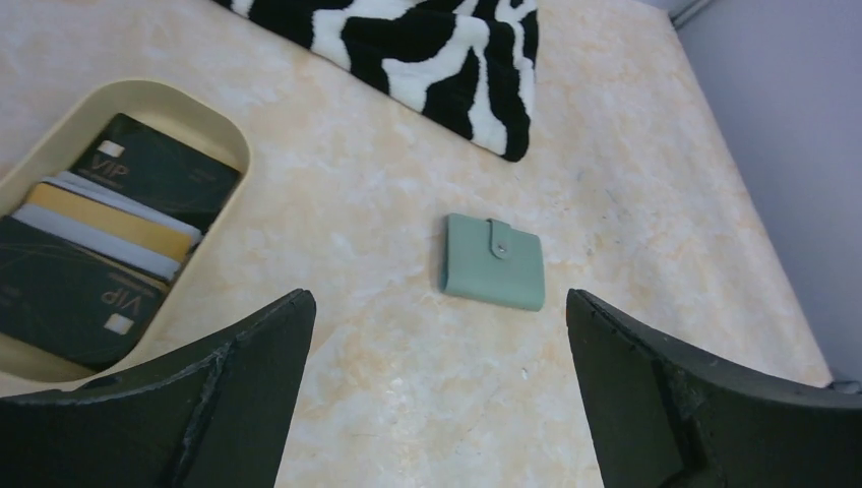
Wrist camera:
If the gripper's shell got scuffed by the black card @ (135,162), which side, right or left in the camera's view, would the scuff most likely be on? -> left
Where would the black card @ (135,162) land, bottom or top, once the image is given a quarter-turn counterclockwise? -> bottom
